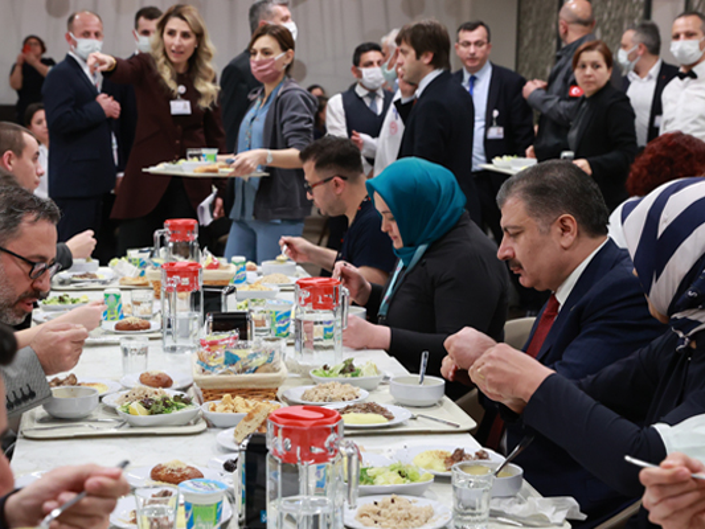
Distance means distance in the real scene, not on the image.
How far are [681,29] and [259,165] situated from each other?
10.2 feet

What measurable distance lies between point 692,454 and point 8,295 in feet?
5.99

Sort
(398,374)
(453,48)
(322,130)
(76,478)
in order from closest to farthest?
(76,478) → (398,374) → (322,130) → (453,48)

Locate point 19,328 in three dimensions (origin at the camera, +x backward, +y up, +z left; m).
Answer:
(-3.33, -0.24, 1.24)

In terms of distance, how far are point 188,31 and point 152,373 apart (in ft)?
11.0

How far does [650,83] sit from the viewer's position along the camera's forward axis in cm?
655

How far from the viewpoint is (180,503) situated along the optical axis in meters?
1.64

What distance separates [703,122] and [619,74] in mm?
1146

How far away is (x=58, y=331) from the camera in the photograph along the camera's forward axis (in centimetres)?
225

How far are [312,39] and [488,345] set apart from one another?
36.1ft

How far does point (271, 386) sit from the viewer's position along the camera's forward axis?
89.4 inches

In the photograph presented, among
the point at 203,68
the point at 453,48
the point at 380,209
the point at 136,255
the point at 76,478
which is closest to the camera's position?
the point at 76,478

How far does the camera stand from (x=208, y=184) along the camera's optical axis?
222 inches

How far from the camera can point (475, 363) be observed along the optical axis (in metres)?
2.09

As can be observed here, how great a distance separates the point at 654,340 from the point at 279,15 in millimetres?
4285

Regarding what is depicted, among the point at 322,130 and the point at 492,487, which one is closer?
the point at 492,487

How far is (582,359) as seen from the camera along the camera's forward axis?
230 cm

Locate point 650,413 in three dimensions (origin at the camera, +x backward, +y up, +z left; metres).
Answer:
(-2.09, -0.33, -0.67)

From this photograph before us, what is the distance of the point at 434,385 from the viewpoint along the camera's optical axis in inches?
90.9

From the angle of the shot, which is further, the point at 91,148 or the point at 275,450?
the point at 91,148

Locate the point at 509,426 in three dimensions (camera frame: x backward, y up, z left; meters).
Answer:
(-2.44, -0.43, -0.42)

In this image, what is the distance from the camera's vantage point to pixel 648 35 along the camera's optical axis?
651 centimetres

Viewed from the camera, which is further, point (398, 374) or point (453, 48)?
point (453, 48)
